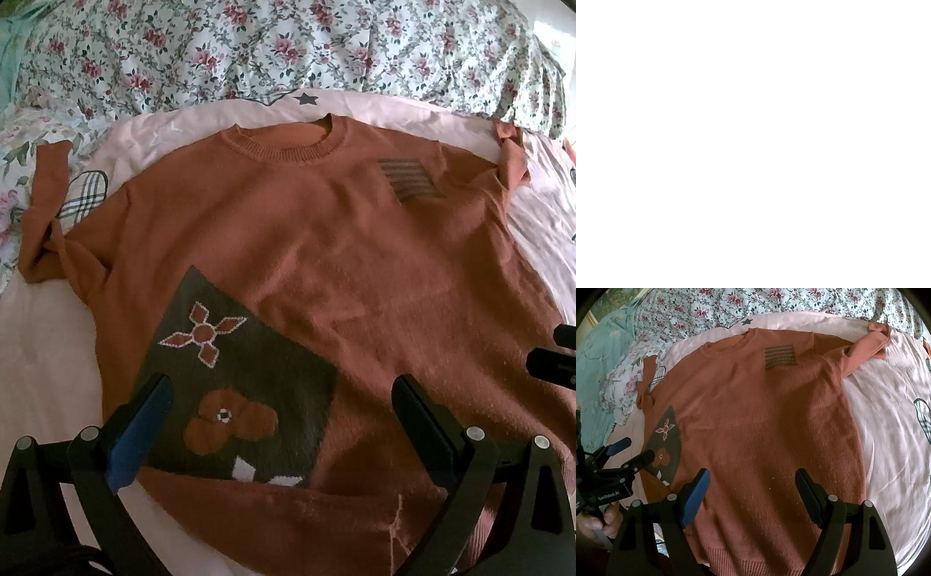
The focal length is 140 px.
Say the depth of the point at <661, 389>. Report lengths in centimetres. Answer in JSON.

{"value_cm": 35}

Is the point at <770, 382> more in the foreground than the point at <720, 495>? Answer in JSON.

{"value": false}

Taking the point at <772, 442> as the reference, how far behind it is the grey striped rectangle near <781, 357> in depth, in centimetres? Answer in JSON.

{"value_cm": 7}

